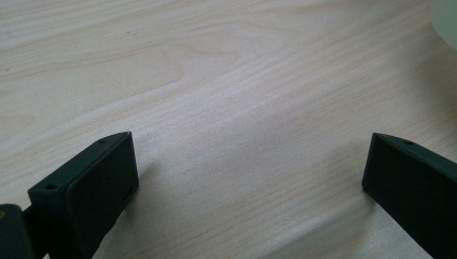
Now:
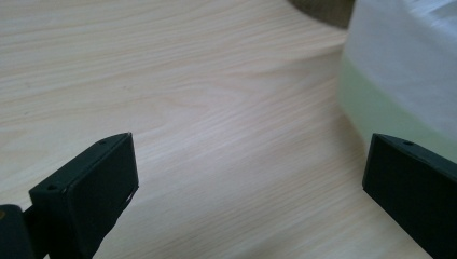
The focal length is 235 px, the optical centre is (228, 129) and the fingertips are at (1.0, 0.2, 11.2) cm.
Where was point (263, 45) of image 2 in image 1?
out of view
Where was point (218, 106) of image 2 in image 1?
[251, 52]
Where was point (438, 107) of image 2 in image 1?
out of view
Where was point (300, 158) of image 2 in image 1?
[370, 118]
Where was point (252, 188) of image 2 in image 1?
[306, 160]
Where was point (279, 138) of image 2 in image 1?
[339, 92]
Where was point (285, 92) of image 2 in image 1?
[342, 30]
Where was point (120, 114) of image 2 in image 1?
[123, 67]
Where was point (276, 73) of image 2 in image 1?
[328, 6]
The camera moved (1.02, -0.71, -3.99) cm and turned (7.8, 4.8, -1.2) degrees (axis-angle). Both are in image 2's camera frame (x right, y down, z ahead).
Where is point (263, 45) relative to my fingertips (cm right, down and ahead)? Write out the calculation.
In image 1: out of view, so can't triangulate
Depth by eye ≈ 21.7 cm
Right of the camera = (x − centre x) × depth ÷ focal length = (263 − 228) × 21.7 ÷ 235 = 3.2 cm
Down from the camera = (y − centre y) × depth ÷ focal length = (45 − 129) × 21.7 ÷ 235 = -7.8 cm
Offset = (right, down, depth) − fingertips = (3.2, -7.8, 21.7) − (1.0, 0.2, 11.2) = (2.2, -8.0, 10.5) cm
Between the fingers? no
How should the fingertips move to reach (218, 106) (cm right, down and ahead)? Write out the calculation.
In image 1: (251, 52)
Lens distortion: small
With the camera's turn undone = (251, 52) rotated by (-7.8, -4.8, 1.2) degrees = (232, 87)
Disparity in y = 87 − 106 = -19 px
Pixels from centre = 87 − 129 = -42 px
Depth = (focal length × move down − pixels from centre × move ahead) ÷ disparity = (235 × (-0.71) − (-42) × (-3.99)) ÷ (-19) = (-166.85 − 167.58) ÷ (-19) = -334.43 ÷ (-19) = 17.6 cm
Right of the camera = (x − centre x) × depth ÷ focal length = (218 − 228) × 17.6 ÷ 235 = -0.7 cm
Down from the camera = (y − centre y) × depth ÷ focal length = (106 − 129) × 17.6 ÷ 235 = -1.7 cm
Offset = (right, down, depth) − fingertips = (-0.7, -1.7, 17.6) − (1.0, 0.2, 11.2) = (-1.7, -1.9, 6.4) cm
Between the fingers? no
